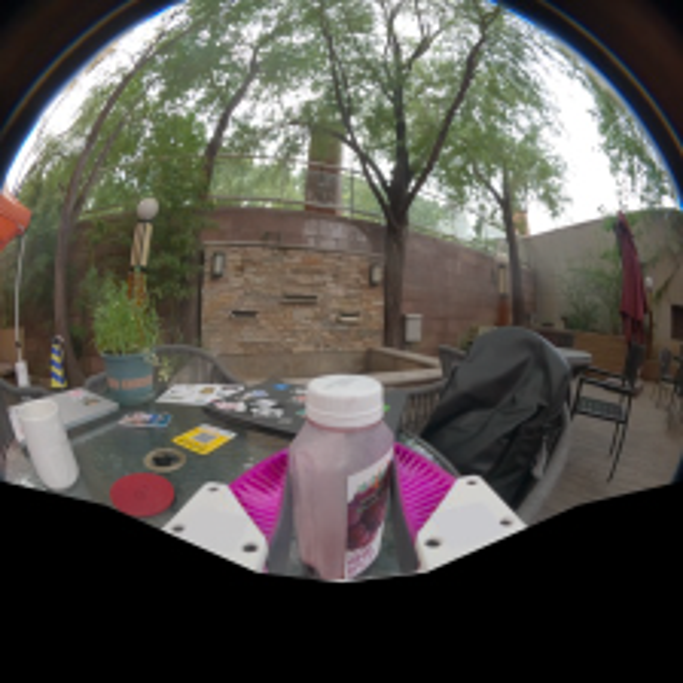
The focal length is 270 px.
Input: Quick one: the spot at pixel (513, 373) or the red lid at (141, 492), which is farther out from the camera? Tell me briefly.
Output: The spot at pixel (513, 373) is farther.
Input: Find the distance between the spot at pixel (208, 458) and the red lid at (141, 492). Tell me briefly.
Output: ~12.8cm
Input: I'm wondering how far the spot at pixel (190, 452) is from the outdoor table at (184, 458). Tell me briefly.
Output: About 2.1cm.
